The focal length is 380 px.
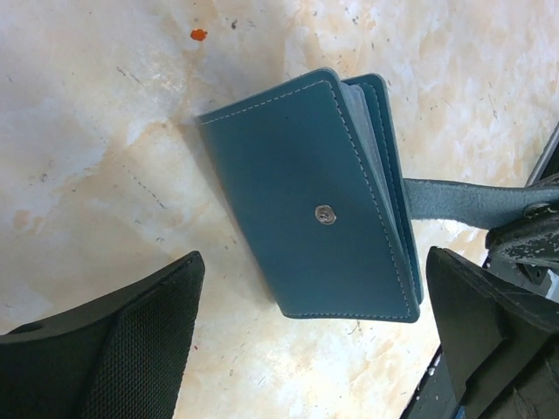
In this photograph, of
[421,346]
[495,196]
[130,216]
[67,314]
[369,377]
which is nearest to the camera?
[67,314]

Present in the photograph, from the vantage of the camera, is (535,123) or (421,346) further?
(535,123)

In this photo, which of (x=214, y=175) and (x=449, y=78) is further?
(x=449, y=78)

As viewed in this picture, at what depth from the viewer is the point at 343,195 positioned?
13.8 cm

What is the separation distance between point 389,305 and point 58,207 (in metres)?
0.133

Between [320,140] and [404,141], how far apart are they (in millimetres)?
124

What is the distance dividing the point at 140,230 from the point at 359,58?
0.146 metres

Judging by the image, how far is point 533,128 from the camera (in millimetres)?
318

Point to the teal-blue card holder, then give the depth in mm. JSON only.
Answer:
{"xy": [320, 201], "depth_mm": 145}

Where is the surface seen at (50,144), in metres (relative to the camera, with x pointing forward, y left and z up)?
(0.144, 0.081, 0.023)

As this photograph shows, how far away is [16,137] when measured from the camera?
0.455 ft

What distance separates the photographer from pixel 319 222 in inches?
5.93

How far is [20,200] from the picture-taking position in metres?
0.142

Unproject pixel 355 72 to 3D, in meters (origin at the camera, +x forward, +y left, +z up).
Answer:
(0.209, -0.043, 0.077)

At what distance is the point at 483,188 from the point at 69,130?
0.494ft

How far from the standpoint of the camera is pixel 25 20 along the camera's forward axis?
0.136 m

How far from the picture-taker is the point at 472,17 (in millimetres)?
255

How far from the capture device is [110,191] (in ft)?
0.510
